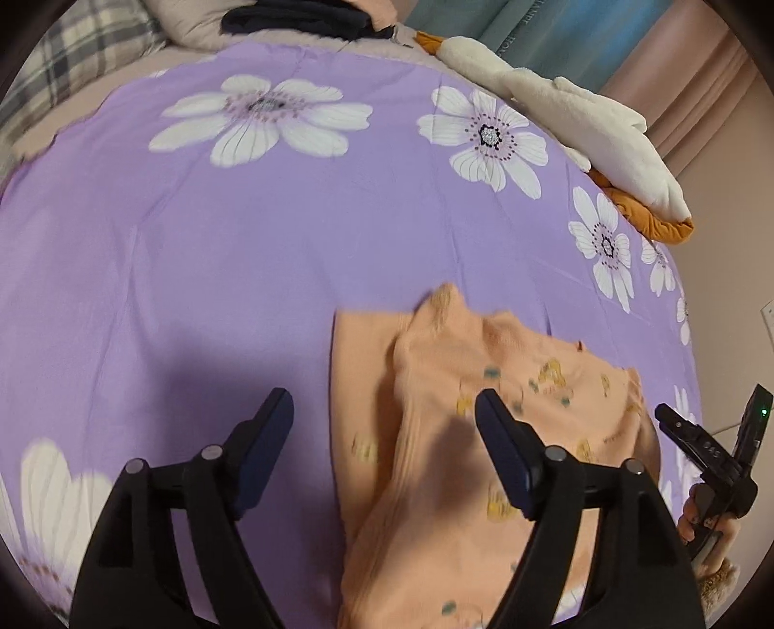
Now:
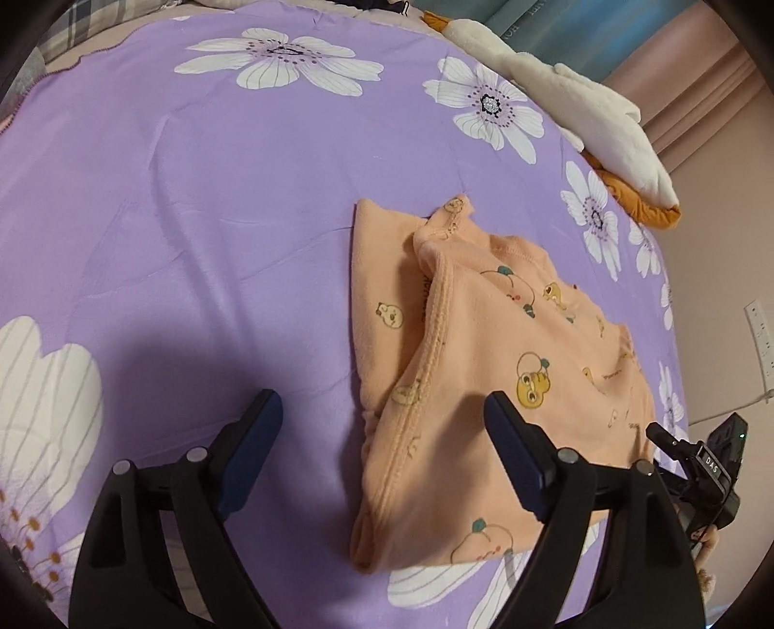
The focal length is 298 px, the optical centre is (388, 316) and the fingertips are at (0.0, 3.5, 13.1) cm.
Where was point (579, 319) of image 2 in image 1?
[579, 392]
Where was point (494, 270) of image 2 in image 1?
[480, 374]
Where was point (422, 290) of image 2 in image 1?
[396, 423]
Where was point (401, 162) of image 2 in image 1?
[388, 239]
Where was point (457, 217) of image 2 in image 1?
[444, 311]
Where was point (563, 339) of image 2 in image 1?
[558, 429]
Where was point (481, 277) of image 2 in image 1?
[465, 386]
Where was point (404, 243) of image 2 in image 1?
[384, 355]
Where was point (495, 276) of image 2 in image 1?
[480, 382]
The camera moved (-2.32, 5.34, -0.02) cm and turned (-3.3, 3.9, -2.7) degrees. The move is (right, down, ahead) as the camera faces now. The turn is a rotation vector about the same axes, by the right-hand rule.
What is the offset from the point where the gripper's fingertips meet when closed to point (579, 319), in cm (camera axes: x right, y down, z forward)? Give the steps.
Same point in image 1: (579, 392)
Lens distortion: too large to triangulate
Estimated depth ~ 22.5 cm
Right of the camera ~ 17.0 cm
Down from the camera ~ 0.3 cm
From the fingertips = (right, down, depth) - fingertips = (17.0, 0.3, 22.5) - (0.0, 3.5, 13.1) = (17.0, -3.2, 9.4) cm
Would the fingertips close on that exact spot? no
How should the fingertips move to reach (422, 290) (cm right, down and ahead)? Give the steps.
Same point in image 1: (396, 423)
Lens distortion: small
With the camera's turn undone = (396, 423) rotated by (3.3, -3.9, 2.7) degrees = (371, 404)
Parallax in y = 404 - 290 = 114 px
Pixels from centre = 404 - 316 = 88 px
Depth = (focal length * move down - pixels from centre * move ahead) / parallax = (298 * 5.34 - 88 * (-0.02)) / 114 = (1591.32 - (-1.76)) / 114 = 1593.08 / 114 = 14.0 cm
Right of the camera = (x - centre x) * depth / focal length = (422 - 388) * 14.0 / 298 = 1.6 cm
Down from the camera = (y - centre y) * depth / focal length = (290 - 316) * 14.0 / 298 = -1.2 cm
From the fingertips = (right, down, depth) - fingertips = (1.6, -1.2, 14.0) - (0.0, 3.5, 13.1) = (1.6, -4.7, 0.9) cm
Would the fingertips close on that exact spot? no
